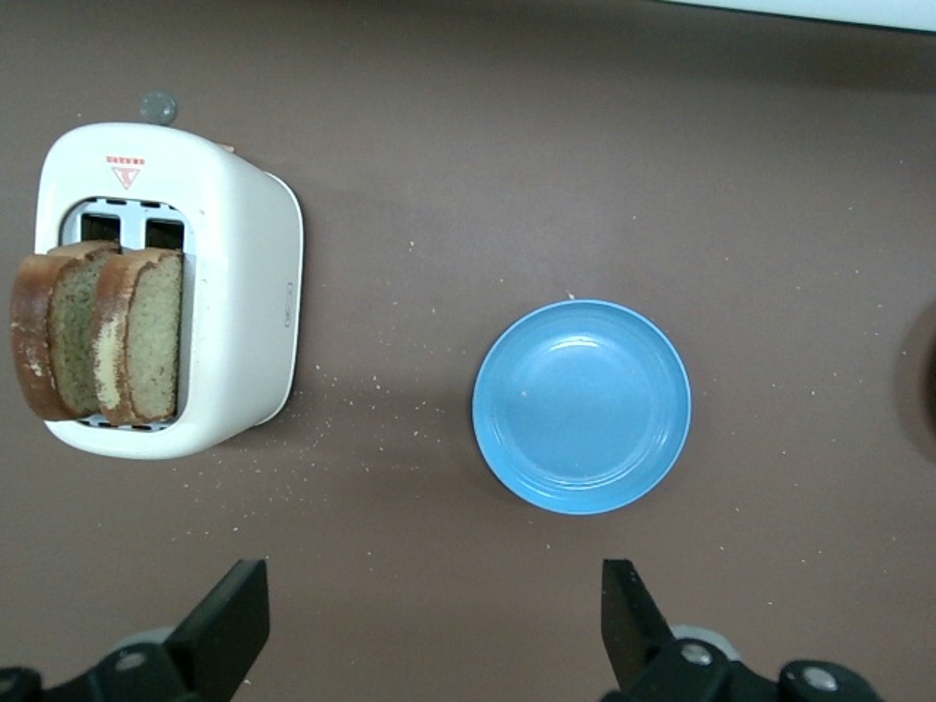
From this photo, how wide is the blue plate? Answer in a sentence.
I'd put it at 19.7 cm.
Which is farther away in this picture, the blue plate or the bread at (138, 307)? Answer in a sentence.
That would be the blue plate.
